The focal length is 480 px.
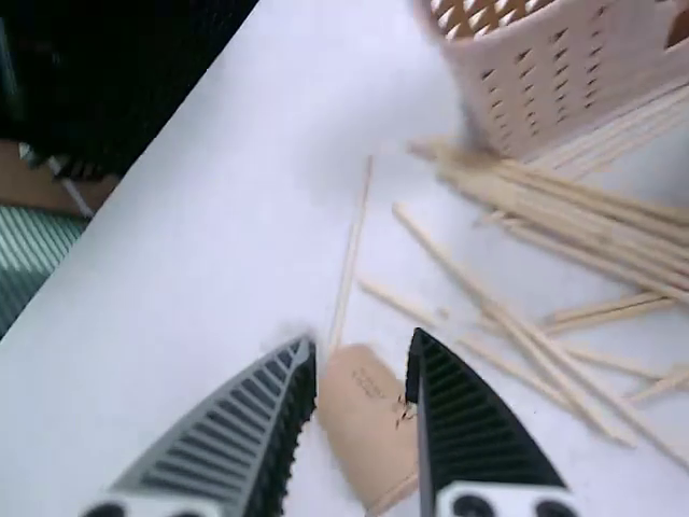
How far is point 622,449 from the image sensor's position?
0.268 metres

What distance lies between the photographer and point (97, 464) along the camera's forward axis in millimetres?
423

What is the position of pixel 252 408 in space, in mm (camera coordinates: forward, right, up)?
(100, -19, -31)

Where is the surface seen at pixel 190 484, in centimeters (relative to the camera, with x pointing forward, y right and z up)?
(8.0, -2.5, -3.7)

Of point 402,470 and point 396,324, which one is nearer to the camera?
point 402,470

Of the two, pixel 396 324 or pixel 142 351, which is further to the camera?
pixel 142 351

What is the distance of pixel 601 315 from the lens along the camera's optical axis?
0.913 feet

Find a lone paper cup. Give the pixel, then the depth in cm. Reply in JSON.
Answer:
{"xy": [373, 432], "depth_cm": 26.1}

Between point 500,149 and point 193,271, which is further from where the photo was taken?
point 193,271

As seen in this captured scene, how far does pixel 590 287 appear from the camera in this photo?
284 mm

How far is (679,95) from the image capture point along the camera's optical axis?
0.912ft

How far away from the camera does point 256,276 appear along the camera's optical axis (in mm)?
381

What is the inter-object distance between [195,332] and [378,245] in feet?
0.560

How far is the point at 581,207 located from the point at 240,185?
0.830 ft

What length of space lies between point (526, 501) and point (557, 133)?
268 mm

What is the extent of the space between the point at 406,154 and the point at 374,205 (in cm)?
4.2

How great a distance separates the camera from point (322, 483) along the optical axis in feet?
1.102

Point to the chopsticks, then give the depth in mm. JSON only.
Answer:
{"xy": [560, 226], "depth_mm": 295}

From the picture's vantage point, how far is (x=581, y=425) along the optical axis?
0.277 m
